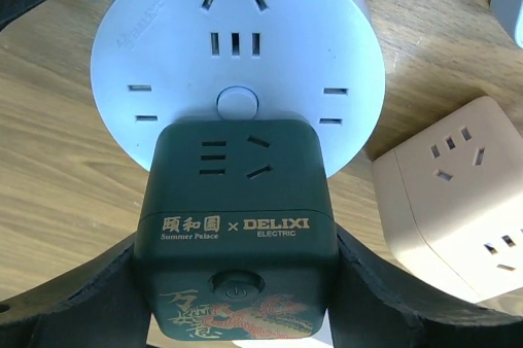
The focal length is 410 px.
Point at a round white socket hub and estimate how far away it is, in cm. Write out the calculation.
Pixel: (236, 25)
Edges: (94, 45), (381, 55)
Size in the image = sqrt((381 - 94)**2 + (55 - 45)**2) = 287 px
True size ~ 8.9 cm
Distance = focal length * true size / size in the image = 410 * 8.9 / 287 = 12.7 cm
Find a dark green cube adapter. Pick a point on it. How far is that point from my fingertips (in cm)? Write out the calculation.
Where the fingertips would meet: pixel (240, 233), depth ~ 14.9 cm
Dark green cube adapter: pixel (236, 246), depth ~ 10.6 cm
Forward = object depth - fingertip depth = 10.6 - 14.9 = -4.3 cm
Right of the fingertips ~ 0.0 cm
Down from the fingertips ~ -0.2 cm
Straight-line distance = sqrt(forward**2 + right**2 + down**2) = sqrt((-4.3)**2 + 0.0**2 + (-0.2)**2) = 4.3 cm
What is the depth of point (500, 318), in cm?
6.1
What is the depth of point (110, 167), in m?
0.209
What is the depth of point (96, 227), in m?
0.242
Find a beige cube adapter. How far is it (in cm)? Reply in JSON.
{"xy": [478, 222], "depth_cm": 13.6}
